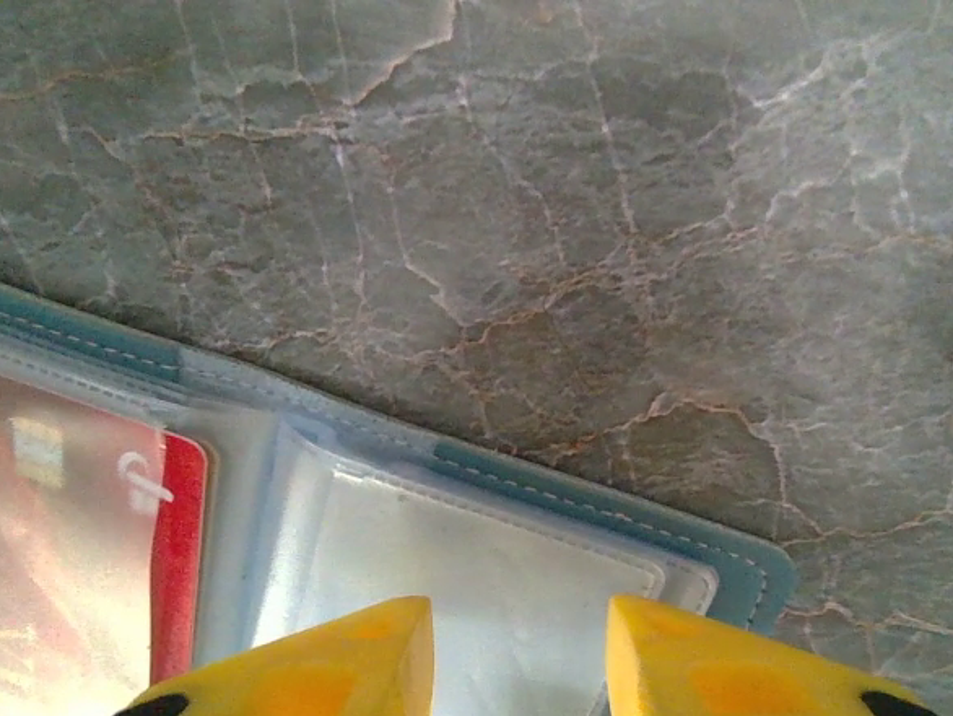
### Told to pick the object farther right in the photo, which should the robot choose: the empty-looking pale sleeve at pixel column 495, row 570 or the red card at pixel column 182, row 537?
The empty-looking pale sleeve

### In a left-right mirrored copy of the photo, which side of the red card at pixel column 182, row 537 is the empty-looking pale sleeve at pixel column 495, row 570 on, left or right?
Left

